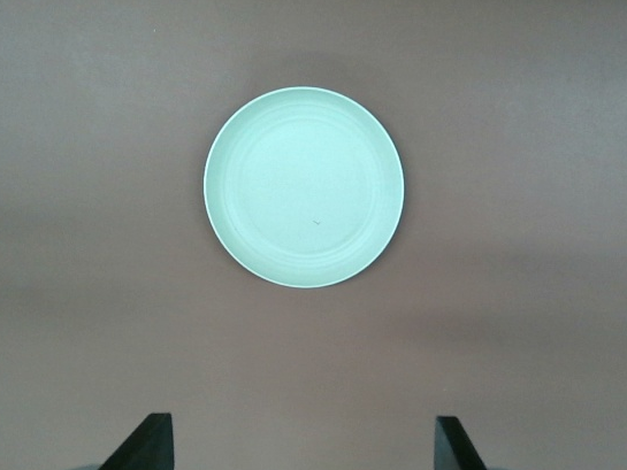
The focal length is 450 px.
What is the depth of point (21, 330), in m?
0.57
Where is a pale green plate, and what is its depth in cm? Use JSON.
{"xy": [305, 176], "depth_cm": 51.9}
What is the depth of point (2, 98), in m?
0.50
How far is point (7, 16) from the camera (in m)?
0.48
